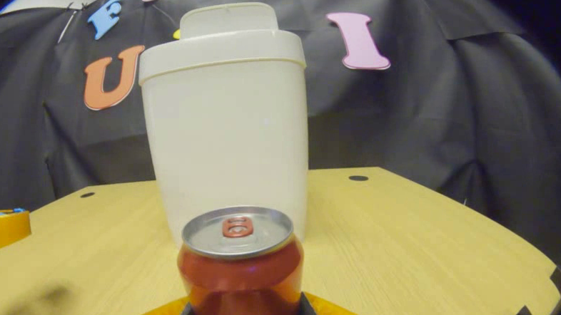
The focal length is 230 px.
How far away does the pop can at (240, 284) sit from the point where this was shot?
About 8.0 centimeters.
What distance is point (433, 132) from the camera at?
About 67.5 centimeters.
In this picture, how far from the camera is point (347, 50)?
About 66.7 centimeters.
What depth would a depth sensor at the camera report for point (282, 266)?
About 9.1 centimeters.
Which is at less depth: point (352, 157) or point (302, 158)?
Point (302, 158).
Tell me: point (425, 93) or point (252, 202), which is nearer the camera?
Point (252, 202).
